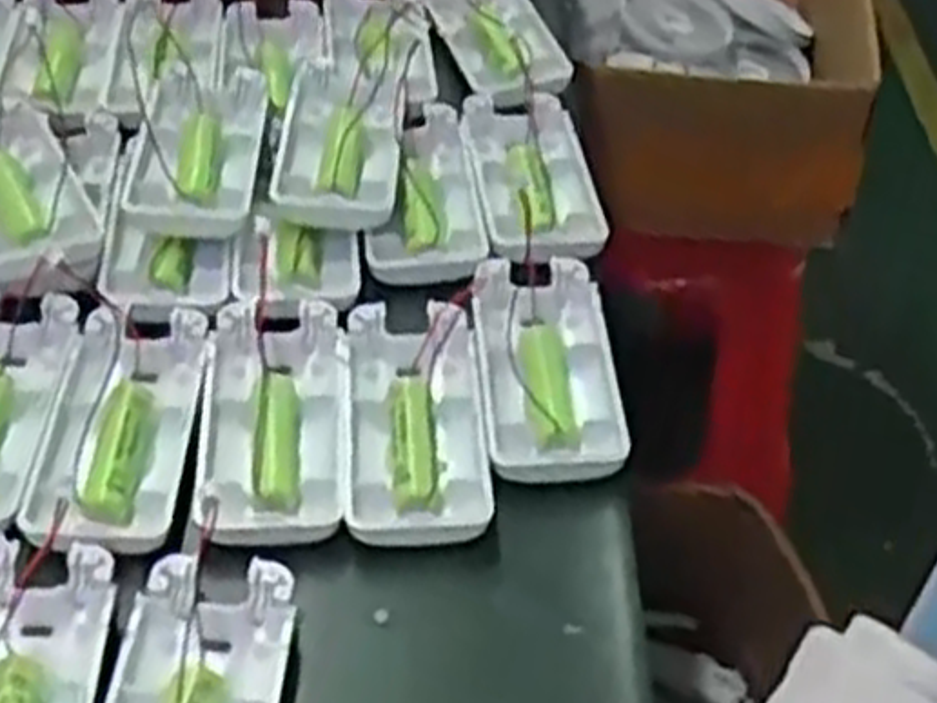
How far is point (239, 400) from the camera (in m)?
0.438
